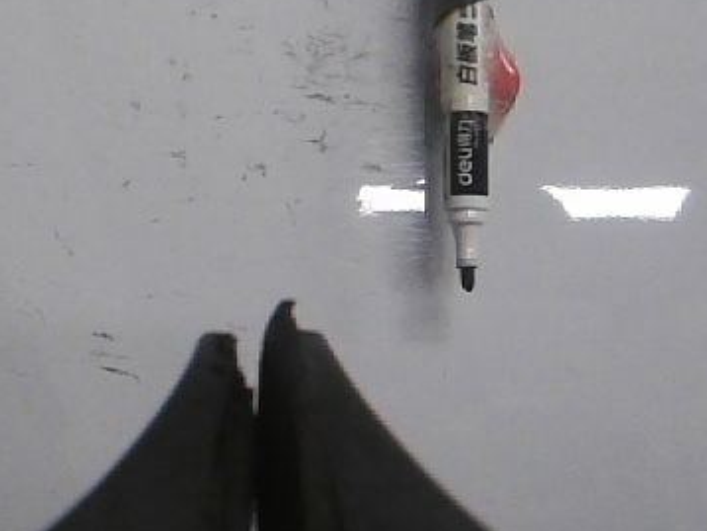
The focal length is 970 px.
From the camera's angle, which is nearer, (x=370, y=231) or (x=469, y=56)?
(x=469, y=56)

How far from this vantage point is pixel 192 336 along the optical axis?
13.31 inches

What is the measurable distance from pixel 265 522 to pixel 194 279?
233mm

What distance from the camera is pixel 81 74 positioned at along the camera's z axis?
0.333m

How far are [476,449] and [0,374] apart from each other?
167 mm

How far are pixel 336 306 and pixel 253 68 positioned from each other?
9.0 cm

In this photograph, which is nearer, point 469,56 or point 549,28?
point 469,56

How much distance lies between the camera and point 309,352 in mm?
115

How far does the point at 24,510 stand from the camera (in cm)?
33.5

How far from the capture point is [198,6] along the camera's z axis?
1.103ft

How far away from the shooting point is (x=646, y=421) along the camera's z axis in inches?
13.85

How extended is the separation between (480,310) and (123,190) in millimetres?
132

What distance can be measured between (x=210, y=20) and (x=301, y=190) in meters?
0.069

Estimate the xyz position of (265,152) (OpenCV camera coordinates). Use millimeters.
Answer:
(-31, -40, 339)

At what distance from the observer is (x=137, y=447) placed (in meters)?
0.096

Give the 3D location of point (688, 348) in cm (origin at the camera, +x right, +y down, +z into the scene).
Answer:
(11.5, 2.8, 35.2)

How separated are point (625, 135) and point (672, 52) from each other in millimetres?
34

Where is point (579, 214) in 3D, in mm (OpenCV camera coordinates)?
(79, -18, 348)

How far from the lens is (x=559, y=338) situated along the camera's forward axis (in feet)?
1.144

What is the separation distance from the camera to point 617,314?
350mm
